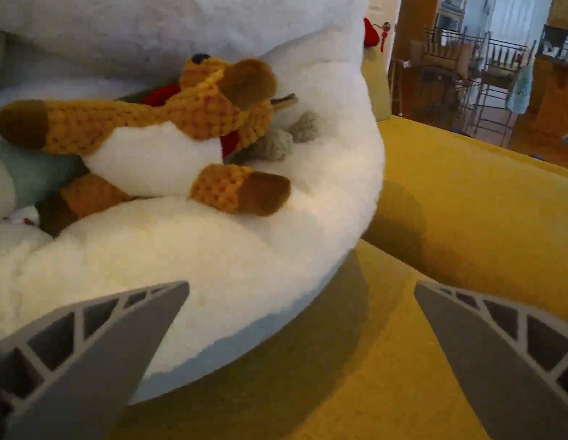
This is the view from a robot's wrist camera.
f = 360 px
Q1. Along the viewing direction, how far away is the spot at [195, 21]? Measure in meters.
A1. 0.251

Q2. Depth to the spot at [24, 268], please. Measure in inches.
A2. 5.7

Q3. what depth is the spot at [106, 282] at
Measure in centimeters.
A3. 15.4

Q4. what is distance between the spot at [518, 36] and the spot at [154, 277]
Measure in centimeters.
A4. 552.9

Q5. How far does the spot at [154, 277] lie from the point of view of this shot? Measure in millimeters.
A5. 163

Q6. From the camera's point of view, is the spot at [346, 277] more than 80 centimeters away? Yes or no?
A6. No

